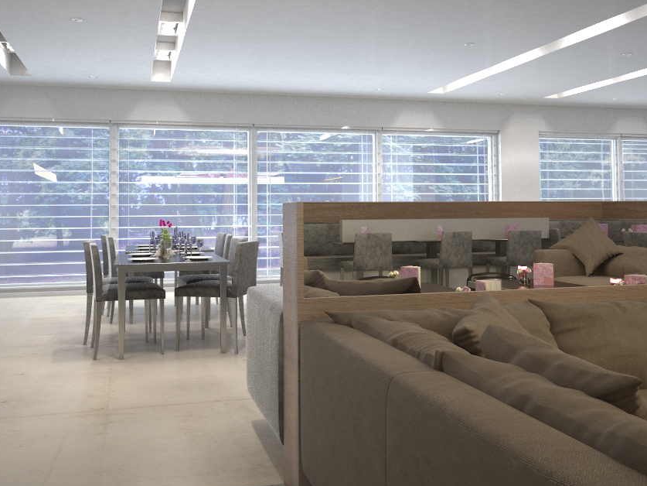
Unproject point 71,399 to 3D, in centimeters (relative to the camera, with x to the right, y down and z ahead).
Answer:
(-132, 82, 366)

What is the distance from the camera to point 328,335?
2.00 m

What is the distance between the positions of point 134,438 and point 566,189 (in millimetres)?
8579

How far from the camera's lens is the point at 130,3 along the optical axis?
4.83m

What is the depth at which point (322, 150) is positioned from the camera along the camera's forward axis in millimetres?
9158

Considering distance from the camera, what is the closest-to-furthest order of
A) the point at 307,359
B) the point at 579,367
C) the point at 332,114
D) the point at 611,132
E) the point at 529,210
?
the point at 579,367
the point at 307,359
the point at 529,210
the point at 332,114
the point at 611,132

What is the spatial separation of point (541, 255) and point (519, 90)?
6573 mm

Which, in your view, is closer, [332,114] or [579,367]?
[579,367]

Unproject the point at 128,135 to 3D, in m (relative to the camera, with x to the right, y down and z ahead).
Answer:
(-2.41, -1.32, 8.36)

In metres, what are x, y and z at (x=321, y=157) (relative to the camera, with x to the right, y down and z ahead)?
(-0.03, -1.15, 9.15)

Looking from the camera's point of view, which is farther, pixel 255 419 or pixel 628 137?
pixel 628 137

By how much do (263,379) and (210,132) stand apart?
20.9 ft

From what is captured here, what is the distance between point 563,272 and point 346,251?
85cm

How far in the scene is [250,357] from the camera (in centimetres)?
313

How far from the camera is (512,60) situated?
7167 mm

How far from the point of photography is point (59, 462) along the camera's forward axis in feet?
9.05

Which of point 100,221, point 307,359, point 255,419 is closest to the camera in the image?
point 307,359

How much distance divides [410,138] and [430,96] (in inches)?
28.5

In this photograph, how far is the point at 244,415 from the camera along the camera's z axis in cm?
336

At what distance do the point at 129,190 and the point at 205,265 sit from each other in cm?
416

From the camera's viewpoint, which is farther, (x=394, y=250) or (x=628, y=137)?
(x=628, y=137)

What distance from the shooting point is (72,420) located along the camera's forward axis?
3298 millimetres

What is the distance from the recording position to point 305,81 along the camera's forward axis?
7891mm
